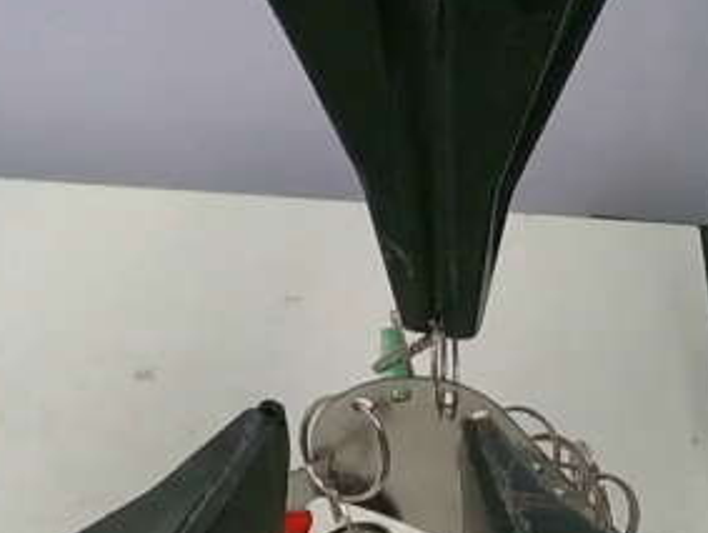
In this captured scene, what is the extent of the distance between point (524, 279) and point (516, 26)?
48.0cm

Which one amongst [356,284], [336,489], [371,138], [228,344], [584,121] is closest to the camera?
[371,138]

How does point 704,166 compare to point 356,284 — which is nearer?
point 356,284

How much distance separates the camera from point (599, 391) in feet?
1.717

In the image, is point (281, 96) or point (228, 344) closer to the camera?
point (228, 344)

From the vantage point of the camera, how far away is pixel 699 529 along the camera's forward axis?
0.449 m

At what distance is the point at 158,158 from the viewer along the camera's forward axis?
750 mm

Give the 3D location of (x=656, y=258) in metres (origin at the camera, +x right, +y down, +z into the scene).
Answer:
(0.191, -0.004, 0.614)

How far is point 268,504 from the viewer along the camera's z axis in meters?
0.129

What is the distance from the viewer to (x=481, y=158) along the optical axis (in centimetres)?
15.1

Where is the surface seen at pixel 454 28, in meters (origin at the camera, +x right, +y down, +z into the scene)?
(0.014, -0.032, 0.133)

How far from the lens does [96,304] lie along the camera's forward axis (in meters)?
0.601

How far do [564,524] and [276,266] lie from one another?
0.531 meters

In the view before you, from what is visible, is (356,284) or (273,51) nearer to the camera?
(356,284)

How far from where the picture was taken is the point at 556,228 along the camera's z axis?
0.643m

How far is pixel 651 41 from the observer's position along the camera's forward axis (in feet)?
2.061

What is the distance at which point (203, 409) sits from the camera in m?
0.527

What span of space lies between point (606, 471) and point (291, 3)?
1.286 feet

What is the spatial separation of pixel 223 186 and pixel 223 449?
637 mm

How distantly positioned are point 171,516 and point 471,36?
2.92 inches

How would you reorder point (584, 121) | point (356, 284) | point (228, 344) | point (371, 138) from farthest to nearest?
point (584, 121) > point (356, 284) > point (228, 344) > point (371, 138)

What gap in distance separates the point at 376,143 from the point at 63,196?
583 millimetres

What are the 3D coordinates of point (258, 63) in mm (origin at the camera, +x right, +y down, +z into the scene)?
(-64, -138, 688)
